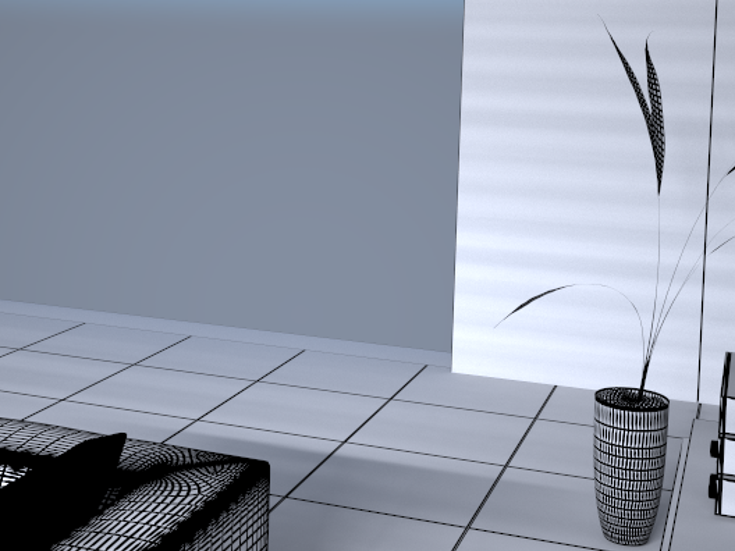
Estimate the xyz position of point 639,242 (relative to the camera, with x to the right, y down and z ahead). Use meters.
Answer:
(1.16, -0.15, 5.34)

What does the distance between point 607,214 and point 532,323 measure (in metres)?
0.59

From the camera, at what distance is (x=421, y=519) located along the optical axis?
3981mm

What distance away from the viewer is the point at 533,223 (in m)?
5.46

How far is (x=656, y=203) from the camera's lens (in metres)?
5.29

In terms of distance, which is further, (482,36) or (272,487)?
(482,36)

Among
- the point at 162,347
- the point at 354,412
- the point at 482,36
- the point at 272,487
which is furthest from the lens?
the point at 162,347

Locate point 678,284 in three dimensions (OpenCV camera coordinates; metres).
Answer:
(1.31, 0.03, 5.32)

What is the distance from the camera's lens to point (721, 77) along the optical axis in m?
5.12

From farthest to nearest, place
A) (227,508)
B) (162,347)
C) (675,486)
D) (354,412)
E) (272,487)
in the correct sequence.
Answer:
(162,347)
(354,412)
(272,487)
(675,486)
(227,508)

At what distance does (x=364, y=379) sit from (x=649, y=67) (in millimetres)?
2312

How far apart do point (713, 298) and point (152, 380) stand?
241 centimetres

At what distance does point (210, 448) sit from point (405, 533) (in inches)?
38.0

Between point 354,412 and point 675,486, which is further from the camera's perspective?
point 354,412

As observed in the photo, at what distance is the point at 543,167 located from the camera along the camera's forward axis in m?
5.40

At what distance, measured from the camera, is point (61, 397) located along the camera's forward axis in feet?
16.6

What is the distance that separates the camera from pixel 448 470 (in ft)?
14.5

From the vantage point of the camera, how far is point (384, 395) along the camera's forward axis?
5.29 m

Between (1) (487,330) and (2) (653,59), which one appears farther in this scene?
(1) (487,330)

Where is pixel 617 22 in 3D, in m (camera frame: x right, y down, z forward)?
(1.07, -1.08, 5.20)

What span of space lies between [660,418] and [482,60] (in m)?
2.18

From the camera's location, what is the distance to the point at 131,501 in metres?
2.52

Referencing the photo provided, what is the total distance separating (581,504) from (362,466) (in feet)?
2.49
